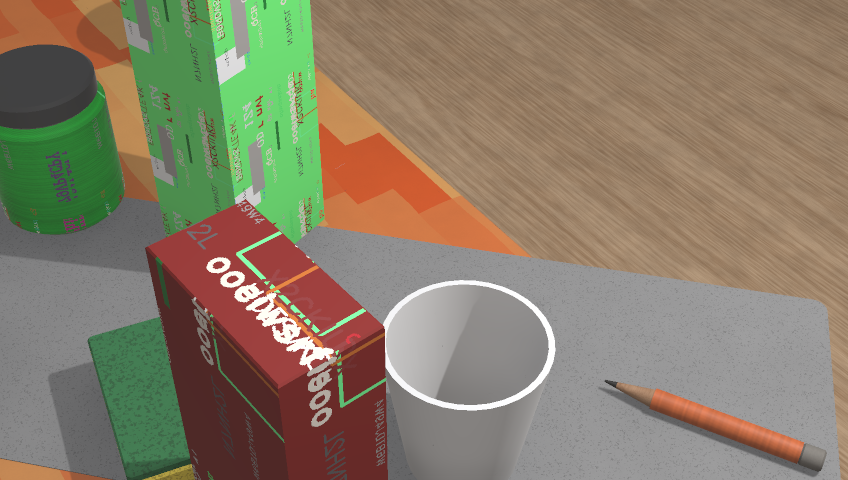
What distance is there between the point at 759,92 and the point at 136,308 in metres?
1.716

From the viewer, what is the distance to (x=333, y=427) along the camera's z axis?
0.391 metres

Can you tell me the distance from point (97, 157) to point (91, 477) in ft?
0.659

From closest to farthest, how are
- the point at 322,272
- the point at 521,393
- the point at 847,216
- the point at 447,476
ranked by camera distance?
the point at 322,272 < the point at 521,393 < the point at 447,476 < the point at 847,216

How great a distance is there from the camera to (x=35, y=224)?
67.4cm

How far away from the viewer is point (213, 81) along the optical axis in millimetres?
563

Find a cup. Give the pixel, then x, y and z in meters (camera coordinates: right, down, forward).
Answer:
[466,366], at (0.022, 0.064, 0.568)

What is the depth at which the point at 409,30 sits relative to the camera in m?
2.277

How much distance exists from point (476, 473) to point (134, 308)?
23.2 cm

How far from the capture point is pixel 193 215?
648 millimetres

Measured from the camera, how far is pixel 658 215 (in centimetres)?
185.7

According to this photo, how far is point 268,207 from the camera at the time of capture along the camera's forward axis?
2.107 ft

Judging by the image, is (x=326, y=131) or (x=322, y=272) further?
(x=326, y=131)

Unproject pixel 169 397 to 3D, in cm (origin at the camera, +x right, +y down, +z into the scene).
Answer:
(-12.6, 7.8, 55.3)

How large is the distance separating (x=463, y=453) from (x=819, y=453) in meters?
0.183

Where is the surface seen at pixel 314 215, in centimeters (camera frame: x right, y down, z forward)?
(-6.7, -1.5, 68.7)

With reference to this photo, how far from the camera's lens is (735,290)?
656 millimetres

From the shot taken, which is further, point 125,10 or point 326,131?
point 326,131
